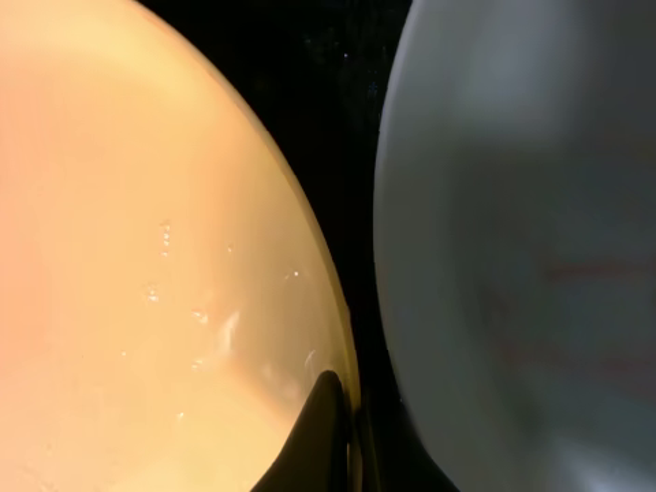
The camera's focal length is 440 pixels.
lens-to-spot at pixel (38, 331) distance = 13 cm
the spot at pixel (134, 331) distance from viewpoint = 12 cm
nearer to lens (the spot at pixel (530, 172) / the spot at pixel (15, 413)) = the spot at pixel (530, 172)
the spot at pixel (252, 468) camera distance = 12 cm
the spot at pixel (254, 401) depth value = 11 cm
